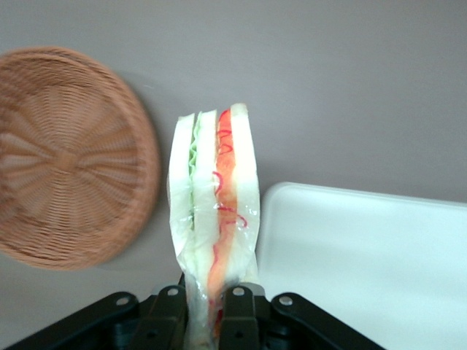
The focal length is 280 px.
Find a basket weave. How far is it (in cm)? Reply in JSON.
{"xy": [80, 165], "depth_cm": 40.9}
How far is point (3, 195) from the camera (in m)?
0.417
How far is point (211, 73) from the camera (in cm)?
39.4
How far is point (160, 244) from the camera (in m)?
0.427
